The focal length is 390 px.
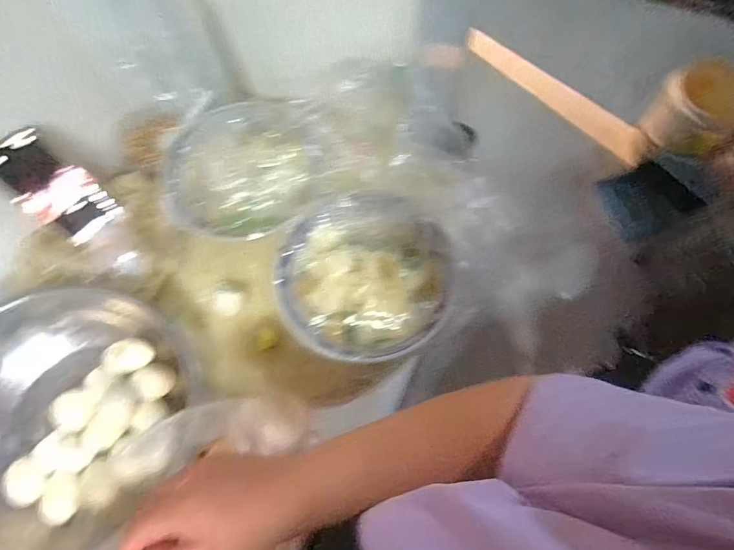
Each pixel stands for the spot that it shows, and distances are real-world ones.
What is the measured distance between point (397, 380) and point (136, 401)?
316 millimetres

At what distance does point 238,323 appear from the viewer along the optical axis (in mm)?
510

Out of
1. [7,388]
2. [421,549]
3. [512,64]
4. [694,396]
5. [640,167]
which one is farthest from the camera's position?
[512,64]

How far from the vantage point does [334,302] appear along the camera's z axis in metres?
0.474

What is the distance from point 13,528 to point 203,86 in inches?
23.43

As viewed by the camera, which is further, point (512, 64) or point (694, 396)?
point (512, 64)

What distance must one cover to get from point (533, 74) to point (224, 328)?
2.097 meters

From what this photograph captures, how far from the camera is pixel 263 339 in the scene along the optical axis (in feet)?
1.618

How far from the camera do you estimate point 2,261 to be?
0.578 meters

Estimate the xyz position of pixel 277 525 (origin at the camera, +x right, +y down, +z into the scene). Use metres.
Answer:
(-0.064, 0.179, 0.279)

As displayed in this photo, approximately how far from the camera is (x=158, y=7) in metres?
0.505

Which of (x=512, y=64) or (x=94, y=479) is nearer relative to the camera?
(x=94, y=479)

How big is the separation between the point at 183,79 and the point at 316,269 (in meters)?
0.346

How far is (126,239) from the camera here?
1.704 feet

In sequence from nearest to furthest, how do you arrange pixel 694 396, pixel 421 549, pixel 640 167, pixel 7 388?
pixel 421 549 < pixel 694 396 < pixel 7 388 < pixel 640 167

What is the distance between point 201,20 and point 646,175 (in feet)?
5.156

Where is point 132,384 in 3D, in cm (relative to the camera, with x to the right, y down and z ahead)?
(-28.2, 13.2, 47.1)

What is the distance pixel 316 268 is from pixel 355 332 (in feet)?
0.303

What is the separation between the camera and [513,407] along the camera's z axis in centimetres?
29.8

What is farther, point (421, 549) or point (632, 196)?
point (632, 196)

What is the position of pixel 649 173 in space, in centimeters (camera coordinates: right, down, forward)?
(104.4, -37.7, 145.0)

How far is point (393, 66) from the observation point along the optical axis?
46.7 centimetres

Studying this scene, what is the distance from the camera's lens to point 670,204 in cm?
137.4
